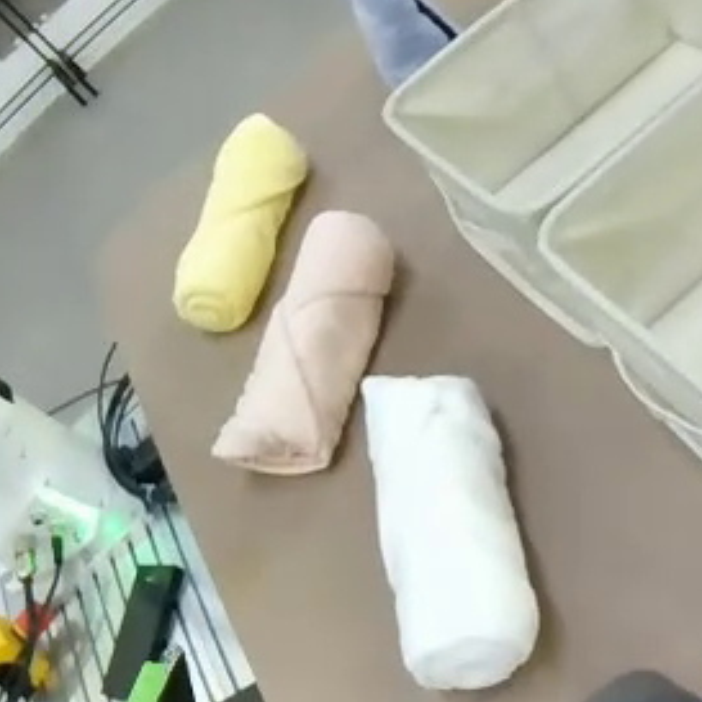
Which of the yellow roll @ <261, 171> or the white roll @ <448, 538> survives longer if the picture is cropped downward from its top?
the white roll
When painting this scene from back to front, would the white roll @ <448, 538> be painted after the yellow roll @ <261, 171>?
yes
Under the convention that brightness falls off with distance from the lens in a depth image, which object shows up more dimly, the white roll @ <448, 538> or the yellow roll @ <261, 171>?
the yellow roll
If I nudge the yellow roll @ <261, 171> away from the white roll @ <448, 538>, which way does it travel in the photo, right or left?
left
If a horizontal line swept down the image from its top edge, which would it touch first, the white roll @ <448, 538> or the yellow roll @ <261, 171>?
the yellow roll
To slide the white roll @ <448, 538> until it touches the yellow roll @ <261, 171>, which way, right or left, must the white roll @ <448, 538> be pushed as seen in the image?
left
